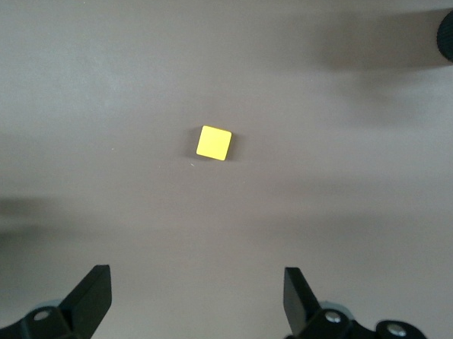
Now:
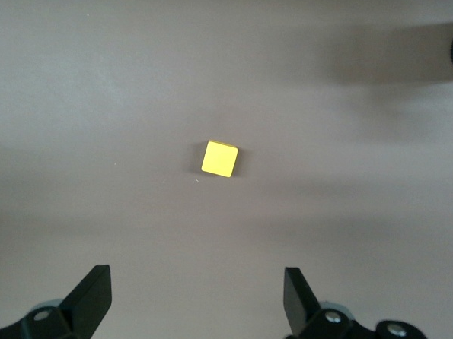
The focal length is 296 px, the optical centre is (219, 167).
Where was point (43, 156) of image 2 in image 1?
[41, 142]
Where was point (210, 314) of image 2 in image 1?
[206, 295]
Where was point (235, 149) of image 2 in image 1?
[229, 133]
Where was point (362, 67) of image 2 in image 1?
[351, 53]
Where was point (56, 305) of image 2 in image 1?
on the gripper
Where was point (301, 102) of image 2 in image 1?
[293, 87]
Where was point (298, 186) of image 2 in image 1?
[291, 170]
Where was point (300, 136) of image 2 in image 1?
[292, 121]
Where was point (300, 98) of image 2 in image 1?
[291, 84]
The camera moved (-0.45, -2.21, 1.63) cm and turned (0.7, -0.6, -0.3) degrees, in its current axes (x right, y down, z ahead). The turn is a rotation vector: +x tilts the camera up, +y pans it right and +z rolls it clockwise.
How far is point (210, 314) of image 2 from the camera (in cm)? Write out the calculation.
Same point in image 1: (206, 295)
Lens distortion: small
Without the rotation = (206, 295) rotated by (-0.7, 0.6, 0.3) degrees = (208, 299)
Shift in y = 299 - 314 = -15 px
Pixels from centre = 299 - 167 = 132 px
Depth = (focal length * move down - pixels from centre * move ahead) / shift = (296 * (-2.21) - 132 * 1.63) / (-15) = (-654.16 - 215.16) / (-15) = -869.32 / (-15) = 58.0 cm
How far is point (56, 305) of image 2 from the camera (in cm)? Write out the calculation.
Same point in image 1: it moves with the camera, so can't triangulate
Estimated depth ~ 11.2 cm
